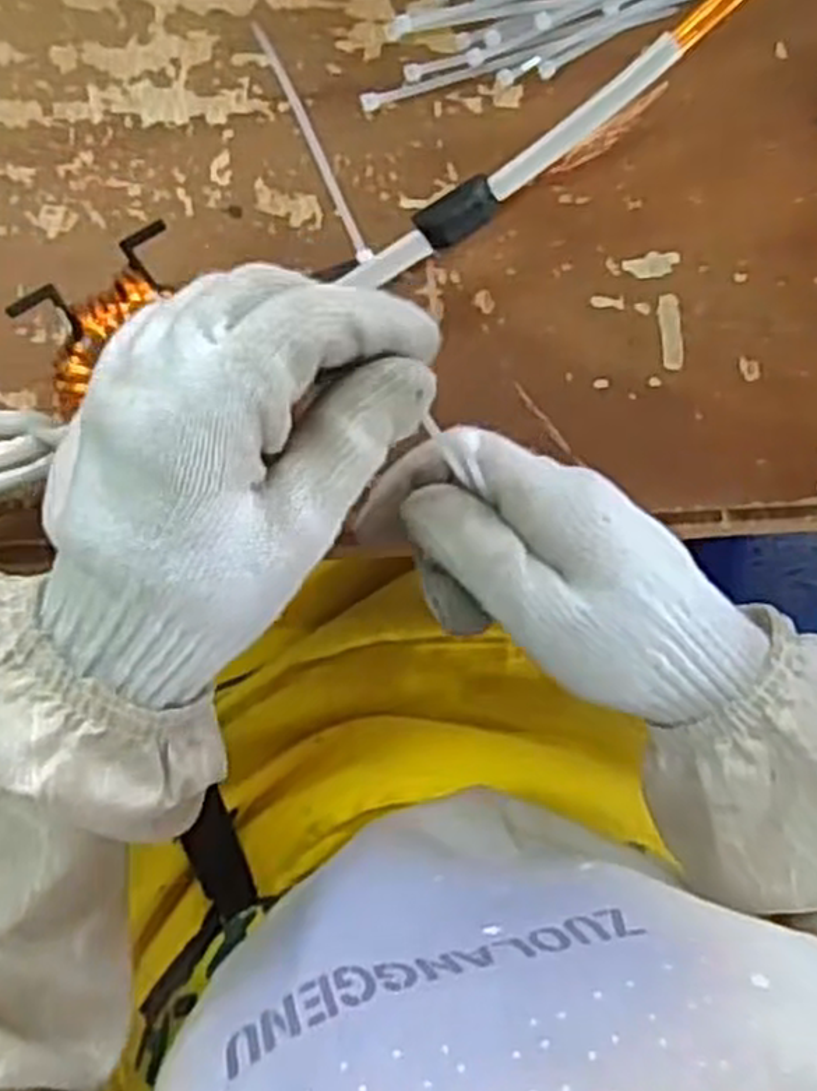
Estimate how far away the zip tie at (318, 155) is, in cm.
43.5
